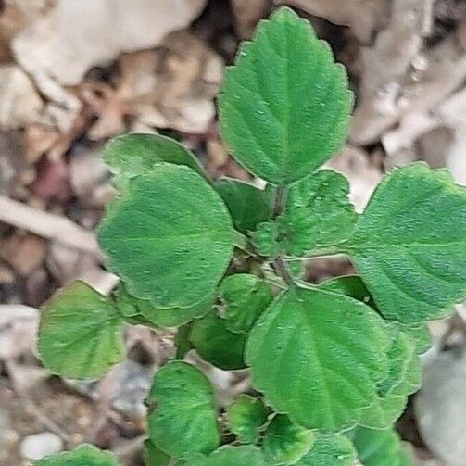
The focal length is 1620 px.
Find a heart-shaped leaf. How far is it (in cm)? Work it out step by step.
Pixel: (423, 245)
Edges: (401, 321), (446, 170)
Apparent span = √((446 - 401)² + (321 - 170)²) = 158 px
Physical span ≈ 2.8 cm
Distance = focal length × physical span / apparent span = 1620 × 2.8 / 158 = 28.7 cm
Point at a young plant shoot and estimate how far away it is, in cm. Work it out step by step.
Pixel: (261, 275)
Edges: (161, 464), (346, 79)
Apparent span = √((346 - 161)² + (464 - 79)²) = 427 px
Physical span ≈ 7.6 cm
Distance = focal length × physical span / apparent span = 1620 × 7.6 / 427 = 28.8 cm
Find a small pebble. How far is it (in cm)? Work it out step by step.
Pixel: (41, 446)
Edges: (19, 450), (61, 441)
Apparent span = √((61 - 19)² + (450 - 441)²) = 43 px
Physical span ≈ 1.2 cm
Distance = focal length × physical span / apparent span = 1620 × 1.2 / 43 = 45.2 cm
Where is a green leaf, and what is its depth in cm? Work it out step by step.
Pixel: (285, 101)
Edges: (278, 184), (289, 10)
Apparent span = √((289 - 278)² + (184 - 10)²) = 174 px
Physical span ≈ 3.0 cm
Distance = focal length × physical span / apparent span = 1620 × 3.0 / 174 = 27.9 cm
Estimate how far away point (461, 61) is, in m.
0.435
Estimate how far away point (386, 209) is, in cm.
28.8
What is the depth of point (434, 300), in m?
0.287
